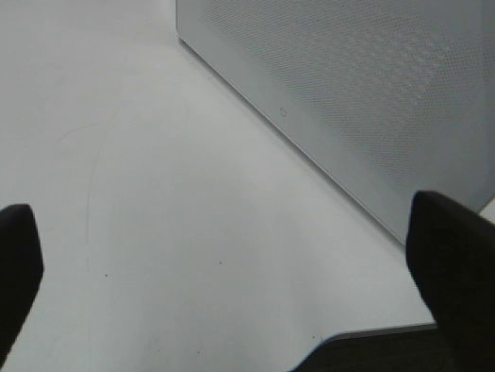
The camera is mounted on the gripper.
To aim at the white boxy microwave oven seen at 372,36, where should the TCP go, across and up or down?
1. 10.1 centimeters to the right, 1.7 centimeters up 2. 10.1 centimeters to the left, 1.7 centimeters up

1.

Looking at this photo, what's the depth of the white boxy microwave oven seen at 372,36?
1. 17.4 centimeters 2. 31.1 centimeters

2.

